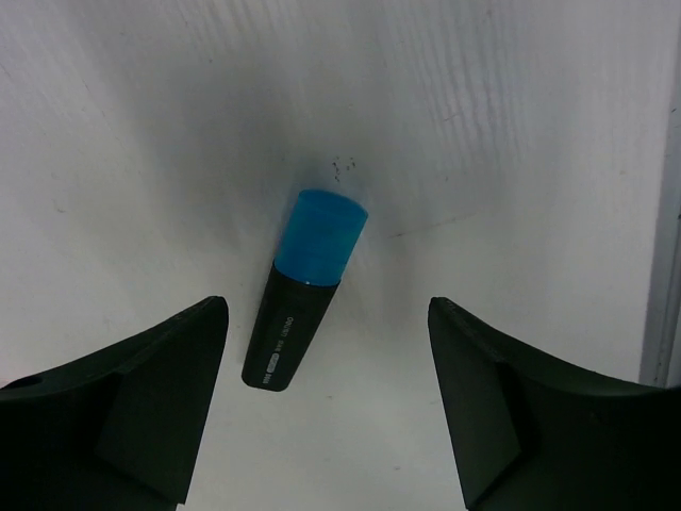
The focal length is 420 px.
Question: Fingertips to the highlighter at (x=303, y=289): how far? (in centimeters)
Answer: 1.5

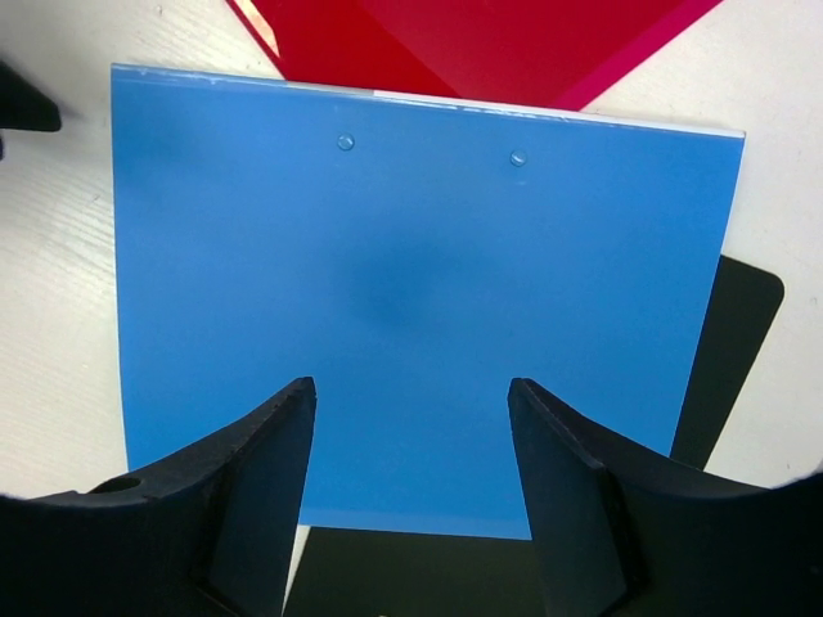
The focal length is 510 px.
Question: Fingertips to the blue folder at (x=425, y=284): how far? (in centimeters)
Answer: 12.4

